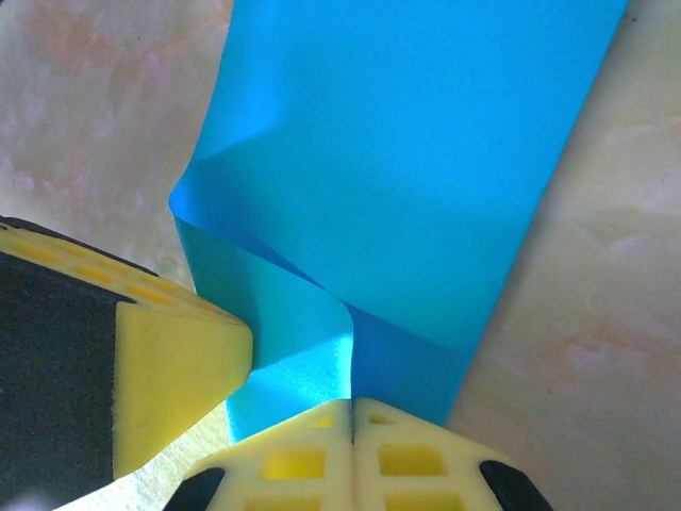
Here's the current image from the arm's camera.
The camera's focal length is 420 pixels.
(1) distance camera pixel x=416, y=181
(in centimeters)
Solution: 9.0 cm
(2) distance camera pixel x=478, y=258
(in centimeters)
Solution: 8.3 cm
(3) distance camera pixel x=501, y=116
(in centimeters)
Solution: 8.1 cm
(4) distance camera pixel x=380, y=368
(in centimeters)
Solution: 9.3 cm
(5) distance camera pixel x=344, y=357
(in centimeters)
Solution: 9.7 cm
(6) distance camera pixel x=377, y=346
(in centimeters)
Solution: 9.3 cm
